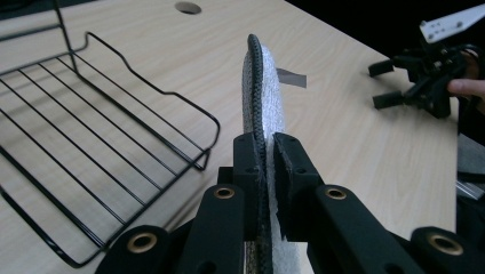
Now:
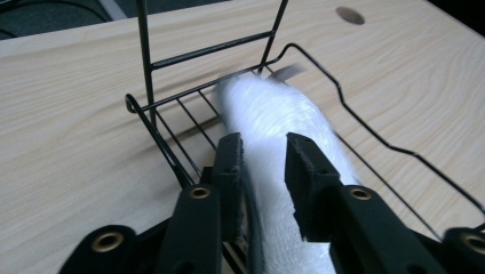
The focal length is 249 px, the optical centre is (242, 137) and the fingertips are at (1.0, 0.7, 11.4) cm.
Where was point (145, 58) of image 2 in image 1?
out of view
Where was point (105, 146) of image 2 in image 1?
out of view
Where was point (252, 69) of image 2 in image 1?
[57, 56]
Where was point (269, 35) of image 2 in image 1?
[59, 27]
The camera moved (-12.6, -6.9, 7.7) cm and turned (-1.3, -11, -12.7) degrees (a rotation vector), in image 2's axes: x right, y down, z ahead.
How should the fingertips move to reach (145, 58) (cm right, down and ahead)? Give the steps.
Match in image 1: out of view, so can't triangulate
Depth ≈ 13.7 cm
Right of the camera = (x - centre x) · depth / focal length = (145 - 242) · 13.7 / 249 = -5.3 cm
Down from the camera = (y - centre y) · depth / focal length = (58 - 137) · 13.7 / 249 = -4.3 cm
From the fingertips = (right, down, depth) - fingertips = (-5.3, -4.3, 13.7) - (1.0, 0.7, 11.4) = (-6.3, -5.0, 2.3) cm
Would the fingertips close on that exact spot? no
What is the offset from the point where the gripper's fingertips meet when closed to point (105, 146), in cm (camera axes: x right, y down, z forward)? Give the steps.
Match in image 1: out of view, so can't triangulate
Depth ≈ 17.7 cm
Right of the camera = (x - centre x) · depth / focal length = (105 - 242) · 17.7 / 249 = -9.7 cm
Down from the camera = (y - centre y) · depth / focal length = (146 - 137) · 17.7 / 249 = 0.6 cm
From the fingertips = (right, down, depth) - fingertips = (-9.7, 0.6, 17.7) - (1.0, 0.7, 11.4) = (-10.7, -0.1, 6.3) cm
Would the fingertips close on that exact spot? no
